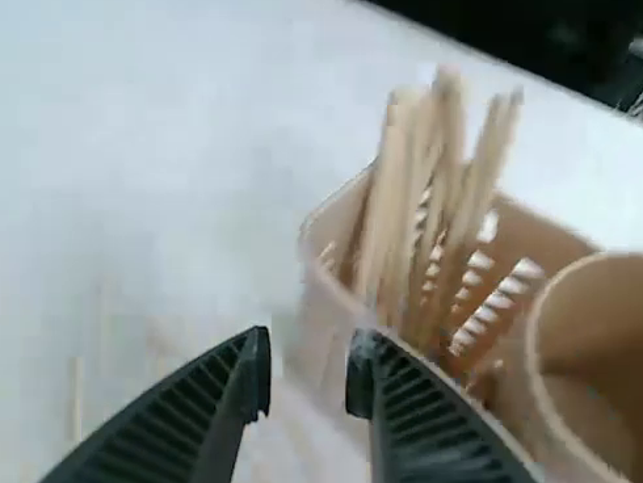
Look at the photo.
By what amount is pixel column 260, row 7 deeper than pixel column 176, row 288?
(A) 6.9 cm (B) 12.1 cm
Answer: (B)
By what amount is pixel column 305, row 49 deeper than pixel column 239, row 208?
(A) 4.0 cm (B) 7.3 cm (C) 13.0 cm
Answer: (B)
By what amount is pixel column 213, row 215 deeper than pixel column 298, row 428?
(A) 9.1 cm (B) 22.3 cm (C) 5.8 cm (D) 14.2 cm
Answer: (C)
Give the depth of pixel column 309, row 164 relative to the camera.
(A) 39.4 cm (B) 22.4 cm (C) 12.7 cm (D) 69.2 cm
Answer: (A)
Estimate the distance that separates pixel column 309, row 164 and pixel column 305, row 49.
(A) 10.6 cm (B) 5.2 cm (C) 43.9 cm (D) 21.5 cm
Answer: (A)
